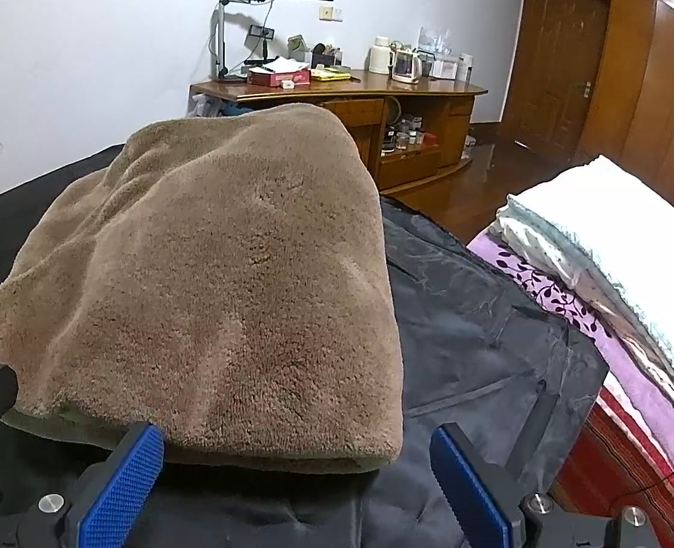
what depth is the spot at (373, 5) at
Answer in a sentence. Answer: The distance from the camera to the spot at (373, 5) is 75.9 inches.
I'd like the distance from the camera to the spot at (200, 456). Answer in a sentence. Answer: The spot at (200, 456) is at a depth of 6.7 inches.
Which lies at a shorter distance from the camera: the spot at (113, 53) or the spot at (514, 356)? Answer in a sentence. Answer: Between the spot at (514, 356) and the spot at (113, 53), the nearer to the camera turns out to be the spot at (514, 356).
